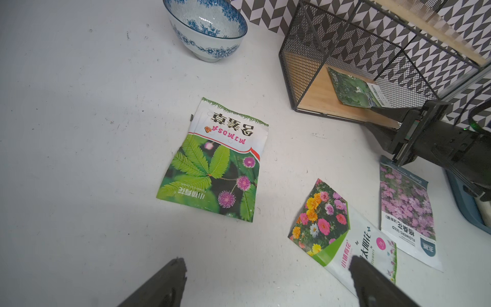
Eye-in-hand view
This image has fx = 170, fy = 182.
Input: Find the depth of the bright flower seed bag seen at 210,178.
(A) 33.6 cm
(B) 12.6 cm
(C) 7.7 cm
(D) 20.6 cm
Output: D
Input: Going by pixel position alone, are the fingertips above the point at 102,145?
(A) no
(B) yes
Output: A
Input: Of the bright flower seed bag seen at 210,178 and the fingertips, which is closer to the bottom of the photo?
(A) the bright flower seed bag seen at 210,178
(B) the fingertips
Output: B
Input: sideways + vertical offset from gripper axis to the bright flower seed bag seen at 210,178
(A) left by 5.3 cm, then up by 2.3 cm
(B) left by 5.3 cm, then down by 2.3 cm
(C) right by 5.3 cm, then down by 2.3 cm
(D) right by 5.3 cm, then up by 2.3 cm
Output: B
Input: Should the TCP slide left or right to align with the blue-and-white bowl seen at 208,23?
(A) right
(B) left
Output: B
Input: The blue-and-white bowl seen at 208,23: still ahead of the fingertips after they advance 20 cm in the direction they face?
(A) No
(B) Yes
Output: B
